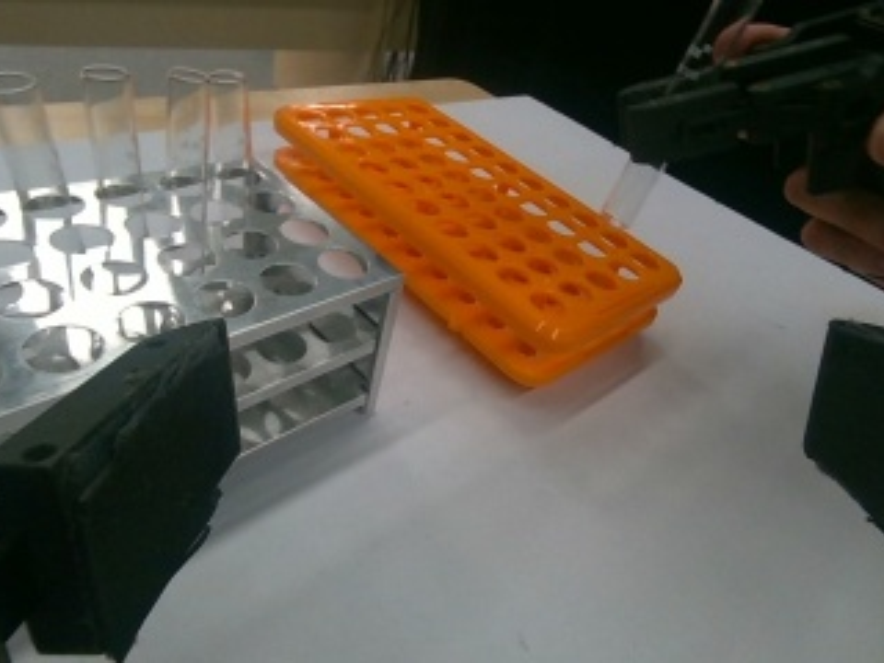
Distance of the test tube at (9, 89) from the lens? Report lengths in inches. 6.9 inches
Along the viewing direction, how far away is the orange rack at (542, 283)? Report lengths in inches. 11.5 inches
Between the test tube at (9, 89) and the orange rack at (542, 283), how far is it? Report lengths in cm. 21.4 centimeters
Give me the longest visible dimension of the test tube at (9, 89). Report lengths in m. 0.043 meters
